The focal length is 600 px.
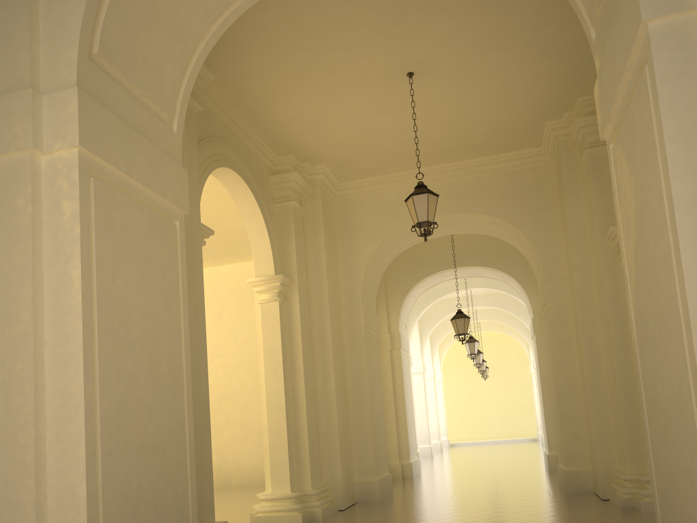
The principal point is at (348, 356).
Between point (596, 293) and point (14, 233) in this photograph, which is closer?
point (14, 233)

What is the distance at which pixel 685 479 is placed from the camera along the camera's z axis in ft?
11.1

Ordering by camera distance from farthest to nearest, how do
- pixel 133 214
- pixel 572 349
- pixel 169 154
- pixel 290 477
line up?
pixel 572 349, pixel 290 477, pixel 169 154, pixel 133 214

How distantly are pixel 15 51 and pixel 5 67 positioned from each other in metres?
0.13

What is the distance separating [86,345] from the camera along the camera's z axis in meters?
3.98

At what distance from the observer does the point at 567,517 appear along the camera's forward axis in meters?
8.55

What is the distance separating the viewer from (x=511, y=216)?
38.4ft

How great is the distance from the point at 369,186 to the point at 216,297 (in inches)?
297

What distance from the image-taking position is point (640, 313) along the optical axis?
4.04 metres

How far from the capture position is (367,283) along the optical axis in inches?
502

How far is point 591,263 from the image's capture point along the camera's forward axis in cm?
1029

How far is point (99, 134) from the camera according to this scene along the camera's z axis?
4.28 metres

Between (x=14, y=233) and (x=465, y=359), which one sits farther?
(x=465, y=359)

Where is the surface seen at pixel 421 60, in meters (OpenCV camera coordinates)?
(1.04, -4.20, 8.44)

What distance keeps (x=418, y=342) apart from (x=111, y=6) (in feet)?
71.2

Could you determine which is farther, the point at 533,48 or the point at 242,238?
the point at 242,238

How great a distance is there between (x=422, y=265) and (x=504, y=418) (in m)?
22.7

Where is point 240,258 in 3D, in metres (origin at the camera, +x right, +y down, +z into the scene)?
(-3.20, -2.91, 17.67)

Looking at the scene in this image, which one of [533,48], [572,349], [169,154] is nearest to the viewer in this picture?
[169,154]

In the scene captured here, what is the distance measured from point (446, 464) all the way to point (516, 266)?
7.57 m

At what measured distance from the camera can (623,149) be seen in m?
4.05

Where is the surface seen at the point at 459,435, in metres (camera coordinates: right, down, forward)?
(6.99, 4.98, 37.66)

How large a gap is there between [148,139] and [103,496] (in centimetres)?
292
